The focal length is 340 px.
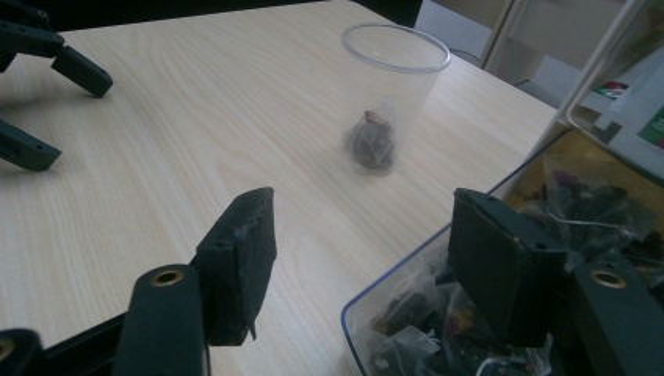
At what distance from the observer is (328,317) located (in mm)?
185

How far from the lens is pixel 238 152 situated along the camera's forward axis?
0.882 feet

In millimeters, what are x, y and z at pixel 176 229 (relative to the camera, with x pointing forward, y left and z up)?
(213, 98, -26)

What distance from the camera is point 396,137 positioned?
24.1 centimetres

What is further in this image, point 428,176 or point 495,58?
point 495,58

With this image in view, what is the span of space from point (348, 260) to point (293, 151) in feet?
0.35

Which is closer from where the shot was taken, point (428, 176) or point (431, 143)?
point (428, 176)

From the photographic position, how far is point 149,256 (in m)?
0.20

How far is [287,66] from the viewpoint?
374mm

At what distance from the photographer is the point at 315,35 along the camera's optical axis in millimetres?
441

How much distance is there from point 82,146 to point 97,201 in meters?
0.06

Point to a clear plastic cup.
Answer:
(395, 94)

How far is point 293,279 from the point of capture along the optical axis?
198 millimetres

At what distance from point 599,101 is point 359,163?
156mm

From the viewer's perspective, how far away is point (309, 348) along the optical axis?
0.17m

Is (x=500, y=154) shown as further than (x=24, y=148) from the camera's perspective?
Yes

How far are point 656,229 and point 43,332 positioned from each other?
0.30 m

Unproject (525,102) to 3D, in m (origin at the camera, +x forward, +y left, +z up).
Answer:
(0.379, -0.217, 0.095)
